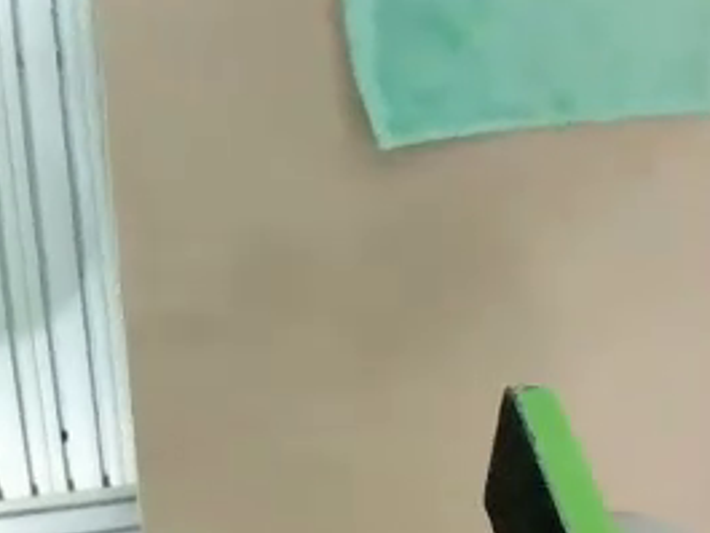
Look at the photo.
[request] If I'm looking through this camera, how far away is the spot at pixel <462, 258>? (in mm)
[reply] 674 millimeters
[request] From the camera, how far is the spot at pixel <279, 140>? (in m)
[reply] 0.608 meters
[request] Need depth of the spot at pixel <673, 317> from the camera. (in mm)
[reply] 756 millimeters
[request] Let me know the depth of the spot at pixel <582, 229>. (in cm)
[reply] 70.2 centimeters
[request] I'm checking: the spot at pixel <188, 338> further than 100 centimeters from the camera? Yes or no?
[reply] No
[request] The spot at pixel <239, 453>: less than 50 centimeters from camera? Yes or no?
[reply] No
